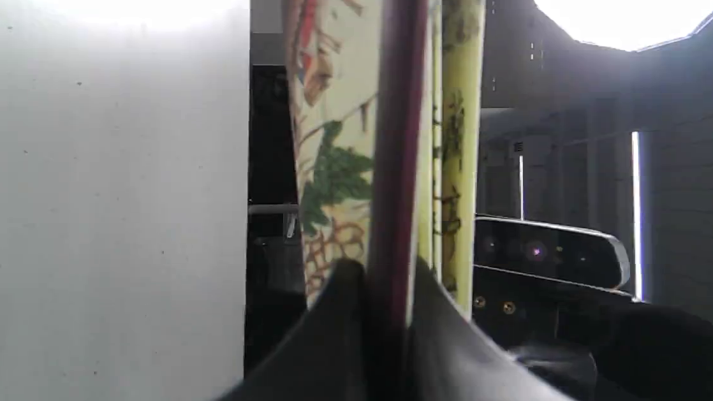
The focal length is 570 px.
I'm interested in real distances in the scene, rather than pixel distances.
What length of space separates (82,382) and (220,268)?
249 mm

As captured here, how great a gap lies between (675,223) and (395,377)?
4.405m

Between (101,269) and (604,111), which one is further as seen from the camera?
(604,111)

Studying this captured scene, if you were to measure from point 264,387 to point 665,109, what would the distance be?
433.3cm

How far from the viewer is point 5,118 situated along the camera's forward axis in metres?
0.211

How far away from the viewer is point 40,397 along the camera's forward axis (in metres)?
0.244

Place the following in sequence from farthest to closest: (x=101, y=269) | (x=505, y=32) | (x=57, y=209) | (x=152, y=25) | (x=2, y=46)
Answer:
1. (x=505, y=32)
2. (x=152, y=25)
3. (x=101, y=269)
4. (x=57, y=209)
5. (x=2, y=46)

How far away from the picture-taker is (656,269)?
13.600ft

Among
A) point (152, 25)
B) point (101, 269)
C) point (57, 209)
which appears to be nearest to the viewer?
point (57, 209)

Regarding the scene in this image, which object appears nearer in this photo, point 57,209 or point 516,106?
point 57,209

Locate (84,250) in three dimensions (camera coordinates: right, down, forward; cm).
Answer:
(-12.6, 2.3, 27.4)

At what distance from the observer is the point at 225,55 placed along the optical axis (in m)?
0.517

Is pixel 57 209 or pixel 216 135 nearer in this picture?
pixel 57 209

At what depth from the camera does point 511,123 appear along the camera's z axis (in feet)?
14.776

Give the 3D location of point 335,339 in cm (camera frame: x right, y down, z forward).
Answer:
(-0.3, 2.0, 8.5)

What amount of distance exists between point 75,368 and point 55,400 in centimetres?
1.8

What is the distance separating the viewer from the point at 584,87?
167.82 inches

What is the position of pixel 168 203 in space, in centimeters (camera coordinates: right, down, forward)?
(-12.3, 0.2, 38.2)

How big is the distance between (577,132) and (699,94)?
102.1 cm

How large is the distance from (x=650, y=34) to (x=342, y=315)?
2.360 metres

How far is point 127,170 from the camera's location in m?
0.316

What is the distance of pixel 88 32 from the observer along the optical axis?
0.875 ft

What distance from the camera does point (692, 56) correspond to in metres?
3.560
